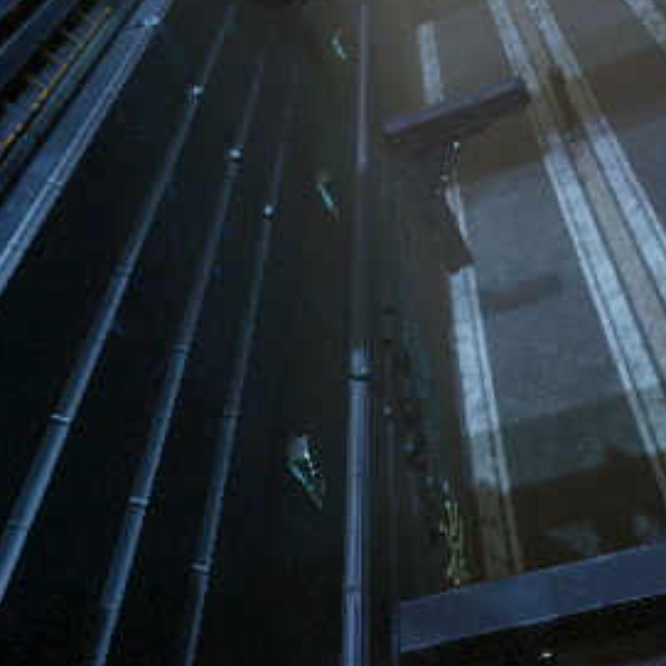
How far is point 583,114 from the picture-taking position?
2432 centimetres

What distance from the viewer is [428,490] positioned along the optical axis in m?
13.5

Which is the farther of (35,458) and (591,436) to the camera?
(591,436)

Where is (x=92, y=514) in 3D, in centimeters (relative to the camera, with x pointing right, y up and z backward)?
(-154, -109, -557)

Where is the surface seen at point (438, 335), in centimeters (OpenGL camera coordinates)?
(254, 8, -1898)

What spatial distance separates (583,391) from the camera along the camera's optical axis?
17.5 metres

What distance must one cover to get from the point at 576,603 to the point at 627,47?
2220 centimetres

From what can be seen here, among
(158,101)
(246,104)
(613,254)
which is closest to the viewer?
(158,101)

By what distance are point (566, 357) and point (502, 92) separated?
250 inches

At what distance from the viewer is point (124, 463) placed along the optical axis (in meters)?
6.00

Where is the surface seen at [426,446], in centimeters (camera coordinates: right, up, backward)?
(164, -178, -1412)

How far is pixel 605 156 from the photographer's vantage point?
2241 centimetres

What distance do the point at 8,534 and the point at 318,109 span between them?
10991 millimetres

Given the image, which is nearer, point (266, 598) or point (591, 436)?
point (266, 598)

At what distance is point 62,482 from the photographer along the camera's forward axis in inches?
211

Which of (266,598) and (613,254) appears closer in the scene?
(266,598)

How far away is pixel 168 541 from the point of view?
6.31 metres

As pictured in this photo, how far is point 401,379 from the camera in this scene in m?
13.8

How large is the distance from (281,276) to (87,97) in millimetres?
3462

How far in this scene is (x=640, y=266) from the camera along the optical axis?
19.0m

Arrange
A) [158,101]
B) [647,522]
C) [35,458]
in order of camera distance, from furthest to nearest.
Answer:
[647,522] → [158,101] → [35,458]

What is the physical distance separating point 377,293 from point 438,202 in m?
7.32

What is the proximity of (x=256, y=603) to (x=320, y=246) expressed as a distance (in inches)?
231
